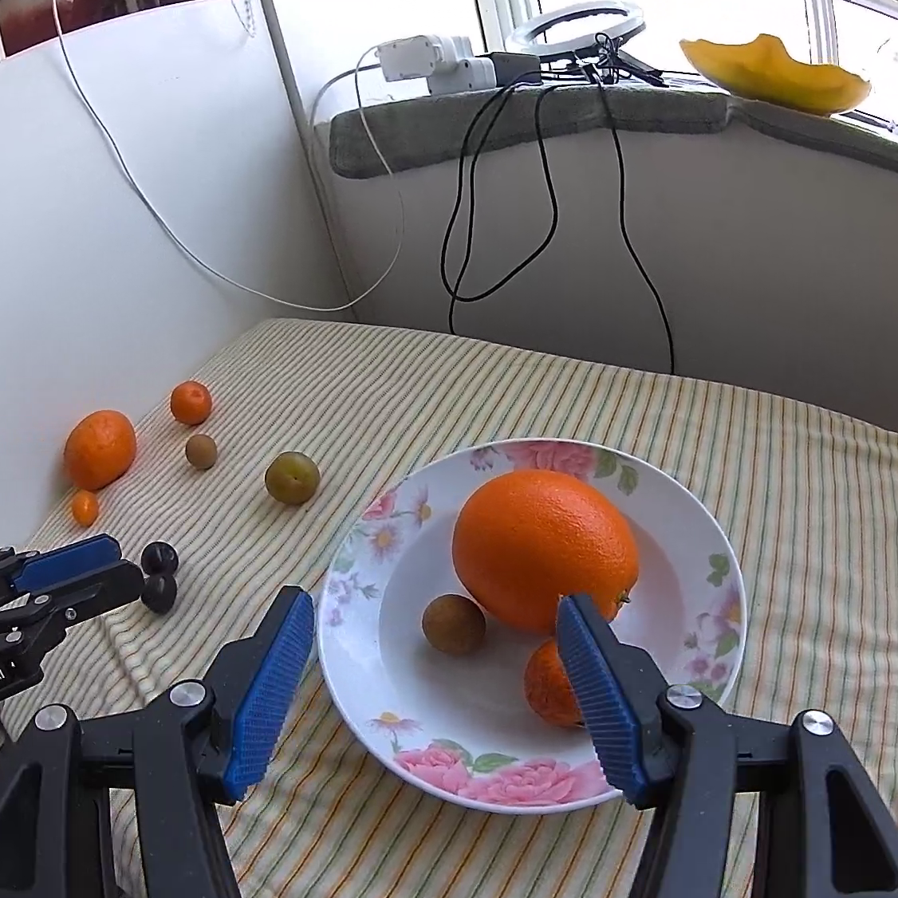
the small tan fruit located at (451, 619) grasp width (cm)	2.7
the flowered plate located at (456, 727) z distance from camera (cm)	16.8
the small tan fruit located at (451, 619) distance from viewpoint (cm)	19.4
